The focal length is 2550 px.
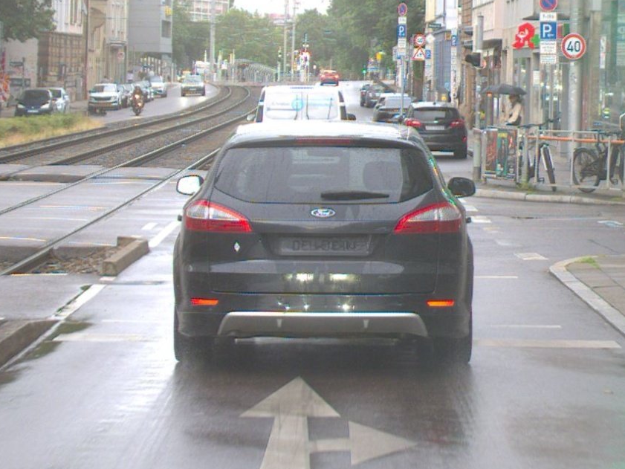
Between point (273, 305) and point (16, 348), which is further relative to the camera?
point (16, 348)

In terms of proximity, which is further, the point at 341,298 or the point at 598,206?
the point at 598,206

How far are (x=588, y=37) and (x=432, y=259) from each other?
44957mm

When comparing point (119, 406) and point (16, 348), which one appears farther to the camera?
point (16, 348)

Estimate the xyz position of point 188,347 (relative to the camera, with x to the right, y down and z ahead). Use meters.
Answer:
(-0.70, 0.63, 14.40)

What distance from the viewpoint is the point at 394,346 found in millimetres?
14938

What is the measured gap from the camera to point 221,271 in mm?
14297

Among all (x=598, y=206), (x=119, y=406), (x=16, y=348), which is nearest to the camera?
(x=119, y=406)

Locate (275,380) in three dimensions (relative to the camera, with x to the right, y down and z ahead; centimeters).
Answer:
(-21, 84, 1467)

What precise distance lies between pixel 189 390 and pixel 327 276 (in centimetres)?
99

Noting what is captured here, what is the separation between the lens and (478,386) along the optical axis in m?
14.5

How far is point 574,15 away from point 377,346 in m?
44.5

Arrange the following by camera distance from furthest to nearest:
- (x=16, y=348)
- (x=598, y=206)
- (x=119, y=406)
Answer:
(x=598, y=206)
(x=16, y=348)
(x=119, y=406)

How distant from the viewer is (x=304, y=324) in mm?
14148

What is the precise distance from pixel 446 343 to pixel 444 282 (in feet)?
1.16

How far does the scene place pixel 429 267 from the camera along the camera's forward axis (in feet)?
46.7

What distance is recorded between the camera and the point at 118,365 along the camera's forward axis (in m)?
15.3

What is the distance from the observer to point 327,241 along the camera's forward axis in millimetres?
14194

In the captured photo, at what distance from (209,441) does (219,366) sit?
227cm

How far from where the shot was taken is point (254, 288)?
563 inches

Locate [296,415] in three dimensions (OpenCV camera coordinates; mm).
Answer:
(-81, 906, 12913)

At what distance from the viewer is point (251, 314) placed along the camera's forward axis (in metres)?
14.2

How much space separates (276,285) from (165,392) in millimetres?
858
